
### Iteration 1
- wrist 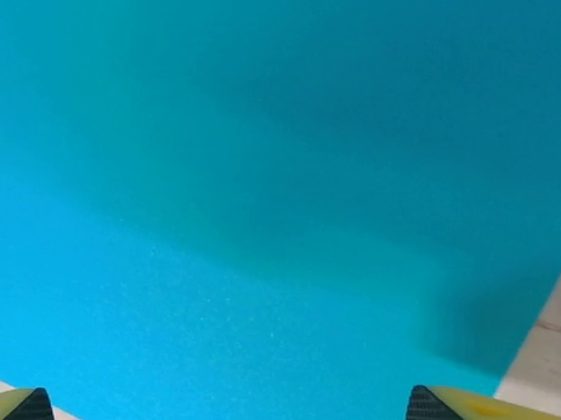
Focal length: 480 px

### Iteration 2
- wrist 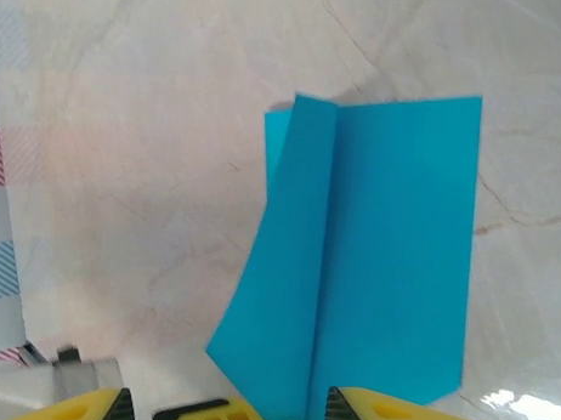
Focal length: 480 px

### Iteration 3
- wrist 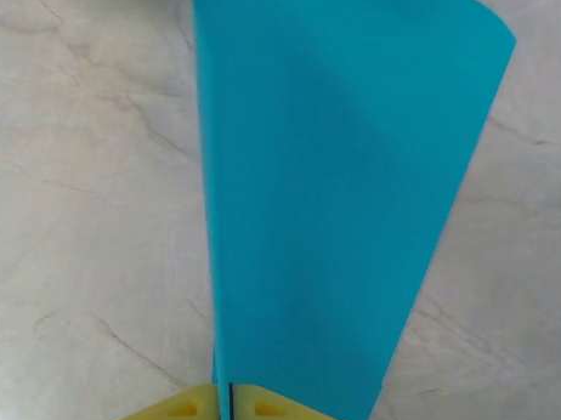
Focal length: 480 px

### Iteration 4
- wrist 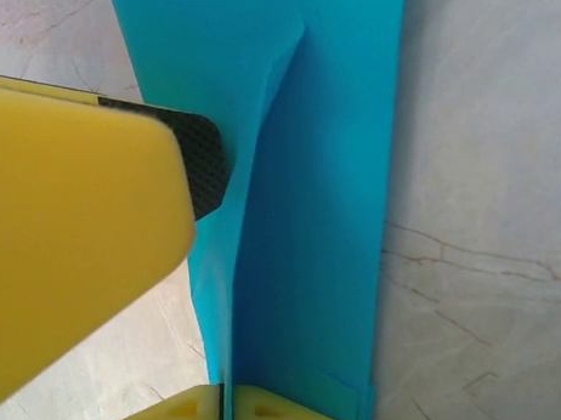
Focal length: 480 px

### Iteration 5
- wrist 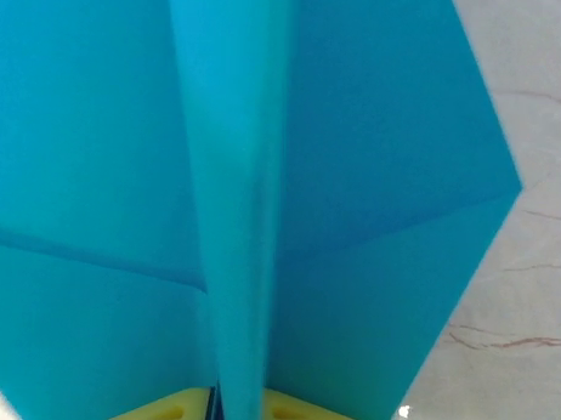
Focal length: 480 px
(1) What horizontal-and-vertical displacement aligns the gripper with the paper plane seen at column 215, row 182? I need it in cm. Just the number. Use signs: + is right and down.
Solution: (-0.2, -4.2)
